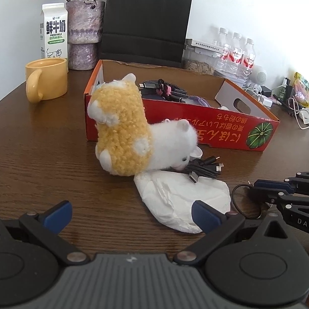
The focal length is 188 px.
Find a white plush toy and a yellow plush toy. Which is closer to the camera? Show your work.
White plush toy: pixel (173, 143), depth ≈ 20.2 cm
Yellow plush toy: pixel (120, 128), depth ≈ 17.8 cm
Comparison: 17.8 < 20.2
Closer: yellow plush toy
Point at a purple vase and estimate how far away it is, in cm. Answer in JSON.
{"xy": [84, 36], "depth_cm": 47.1}
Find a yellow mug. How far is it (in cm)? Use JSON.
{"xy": [47, 78], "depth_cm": 33.1}
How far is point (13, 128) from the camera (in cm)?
27.3
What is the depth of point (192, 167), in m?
0.214
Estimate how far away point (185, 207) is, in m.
0.182
